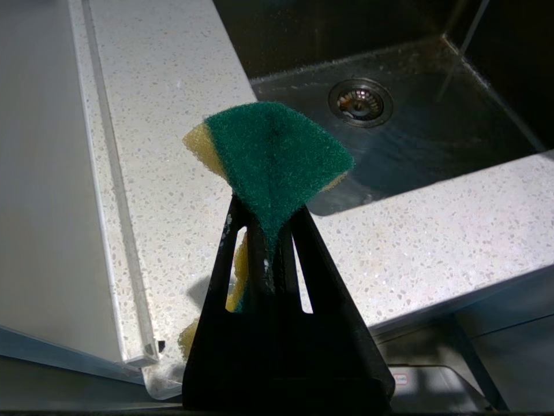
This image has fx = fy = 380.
Input: What's the round drain's width (inches)?
Output: 4.6 in.
Input: What's the range from the camera to the round drain (inches)?
Output: 27.1 in.
